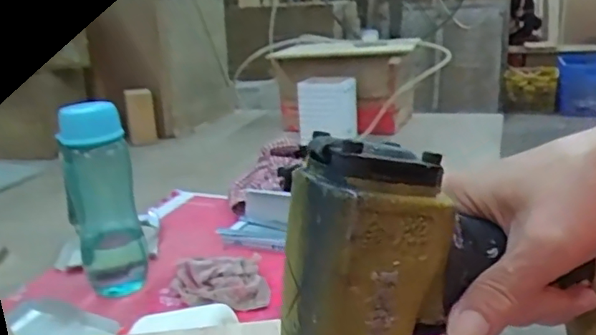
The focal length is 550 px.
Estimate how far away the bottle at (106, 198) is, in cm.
68.2
